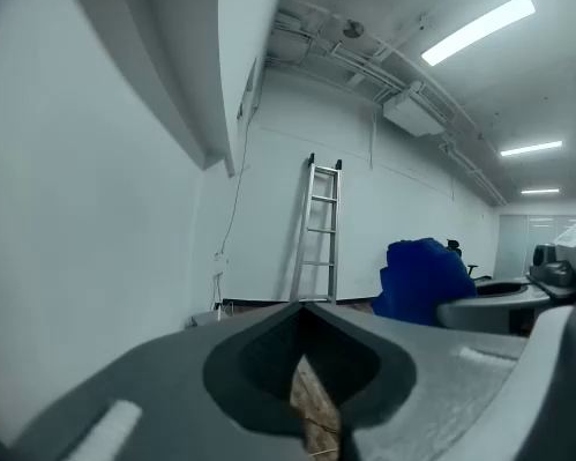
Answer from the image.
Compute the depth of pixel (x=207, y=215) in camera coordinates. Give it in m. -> 1.088 m.
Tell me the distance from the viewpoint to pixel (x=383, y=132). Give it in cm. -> 216.5 cm.
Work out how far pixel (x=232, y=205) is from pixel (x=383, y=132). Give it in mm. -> 2410 mm.
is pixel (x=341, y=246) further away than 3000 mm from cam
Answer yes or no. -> No.
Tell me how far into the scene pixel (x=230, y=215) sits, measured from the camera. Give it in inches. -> 70.6 in.
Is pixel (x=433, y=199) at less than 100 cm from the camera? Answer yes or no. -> No.
